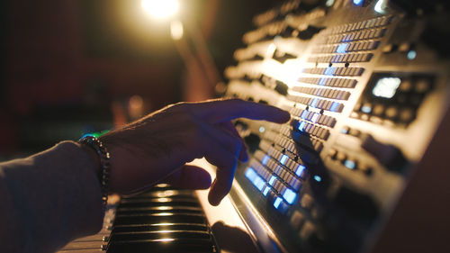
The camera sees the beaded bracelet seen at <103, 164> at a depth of 31.4 centimetres.
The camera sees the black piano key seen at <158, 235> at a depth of 34.2 centimetres.
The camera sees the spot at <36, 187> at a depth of 27.4 centimetres.
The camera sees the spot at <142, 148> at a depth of 33.0 centimetres.
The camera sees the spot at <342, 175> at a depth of 25.8 centimetres.
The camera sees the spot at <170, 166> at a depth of 33.6 centimetres.
